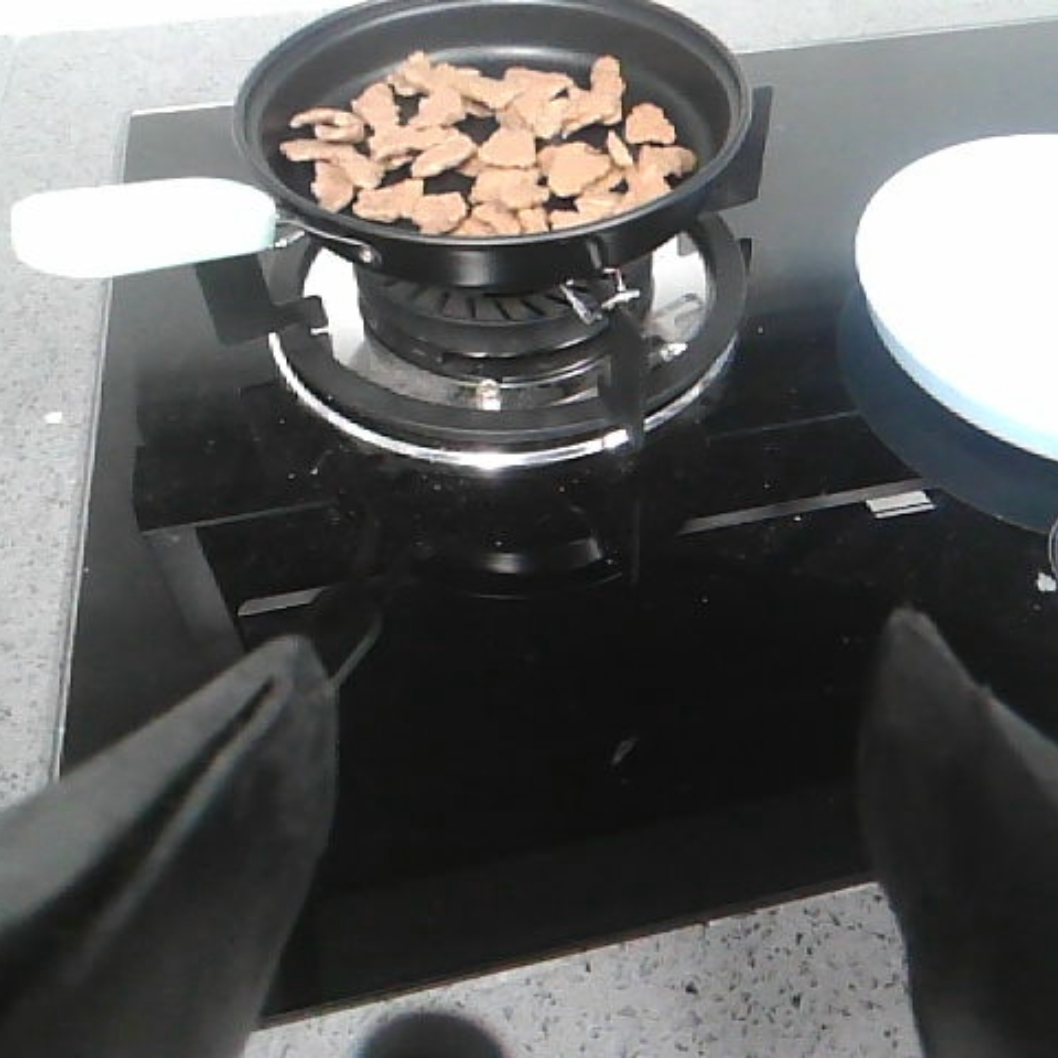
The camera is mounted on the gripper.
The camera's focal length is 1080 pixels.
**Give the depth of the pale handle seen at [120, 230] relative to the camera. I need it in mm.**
255

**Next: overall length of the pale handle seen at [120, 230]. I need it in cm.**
6.3

